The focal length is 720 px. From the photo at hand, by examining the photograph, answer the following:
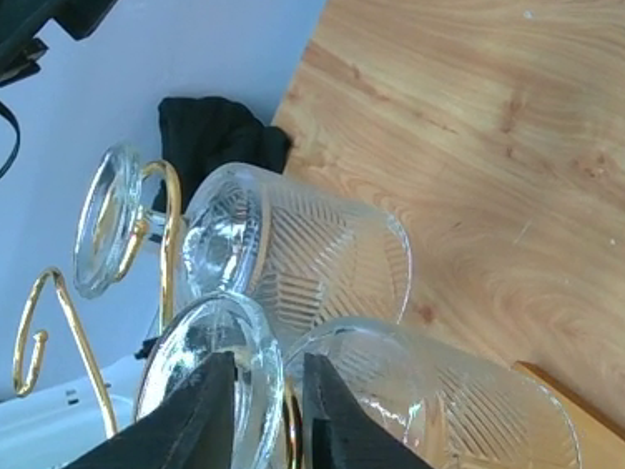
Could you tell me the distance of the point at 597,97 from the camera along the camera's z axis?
50.0 centimetres

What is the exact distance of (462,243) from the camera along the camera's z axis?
0.563 meters

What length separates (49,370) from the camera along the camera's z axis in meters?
0.893

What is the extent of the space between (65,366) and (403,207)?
20.51 inches

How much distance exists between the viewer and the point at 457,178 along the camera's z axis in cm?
58.4

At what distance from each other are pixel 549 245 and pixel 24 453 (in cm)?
42.4

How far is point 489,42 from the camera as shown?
0.592m

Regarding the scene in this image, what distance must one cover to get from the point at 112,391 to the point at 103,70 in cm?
37.3

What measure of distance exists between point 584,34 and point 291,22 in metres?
0.410

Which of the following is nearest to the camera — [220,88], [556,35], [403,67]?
[556,35]

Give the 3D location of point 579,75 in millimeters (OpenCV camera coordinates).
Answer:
(188, -112, 515)

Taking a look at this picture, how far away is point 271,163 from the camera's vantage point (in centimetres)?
79.1

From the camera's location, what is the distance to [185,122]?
0.801m

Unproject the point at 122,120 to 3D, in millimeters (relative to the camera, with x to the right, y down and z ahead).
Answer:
(-215, -128, 811)

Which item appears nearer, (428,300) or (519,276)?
(519,276)

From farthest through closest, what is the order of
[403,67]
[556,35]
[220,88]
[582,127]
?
1. [220,88]
2. [403,67]
3. [556,35]
4. [582,127]

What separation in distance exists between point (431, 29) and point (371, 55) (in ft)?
0.260

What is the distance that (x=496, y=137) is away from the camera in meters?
0.563

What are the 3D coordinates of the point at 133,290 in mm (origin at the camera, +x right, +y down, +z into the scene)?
(-230, 72, 913)

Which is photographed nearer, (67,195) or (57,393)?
(57,393)

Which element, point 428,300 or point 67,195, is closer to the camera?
point 428,300

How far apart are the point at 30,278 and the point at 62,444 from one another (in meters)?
0.339

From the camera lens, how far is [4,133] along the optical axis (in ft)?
2.482
